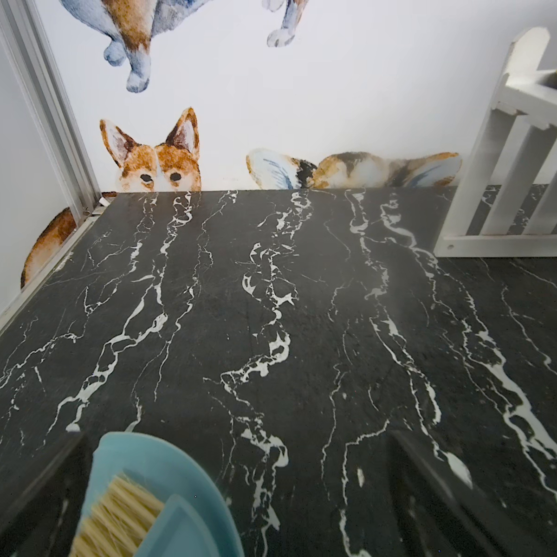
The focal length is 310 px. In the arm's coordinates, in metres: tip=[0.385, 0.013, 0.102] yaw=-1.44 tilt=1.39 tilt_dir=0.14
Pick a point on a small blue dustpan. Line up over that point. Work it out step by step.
Small blue dustpan: at (169, 482)
Spot straight below the gripper: (250, 546)
Error right in the picture: about -0.042 m
Error up in the picture: about 0.023 m
Picture right, in the arm's axes = (cos(yaw), sin(yaw)) = (cos(-1.44), sin(-1.44)) = (0.130, -0.991)
Picture up, in the arm's axes = (-sin(yaw), cos(yaw)) = (0.991, 0.130)
Move = error right * picture right + error up * picture up = -0.042 * (0.130, -0.991) + 0.023 * (0.991, 0.130) = (0.017, 0.045) m
Target = tip + move = (0.385, 0.013) + (0.017, 0.045) = (0.402, 0.058) m
Length of the move = sqrt(0.017^2 + 0.045^2) = 0.048 m
Lined up already (within 0.02 m)? 0.048 >= 0.02, so no
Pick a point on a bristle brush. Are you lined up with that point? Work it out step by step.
Bristle brush: at (116, 511)
Spot straight below the gripper: (250, 546)
Error right in the picture: about -0.069 m
Error up in the picture: about 0.012 m
Picture right, in the arm's axes = (cos(yaw), sin(yaw)) = (cos(-1.44), sin(-1.44)) = (0.130, -0.991)
Picture up, in the arm's axes = (-sin(yaw), cos(yaw)) = (0.991, 0.130)
Move = error right * picture right + error up * picture up = -0.069 * (0.130, -0.991) + 0.012 * (0.991, 0.130) = (0.003, 0.070) m
Target = tip + move = (0.385, 0.013) + (0.003, 0.070) = (0.388, 0.083) m
Length of the move = sqrt(0.003^2 + 0.070^2) = 0.070 m
Lined up (within 0.02 m)? 0.070 >= 0.02, so no
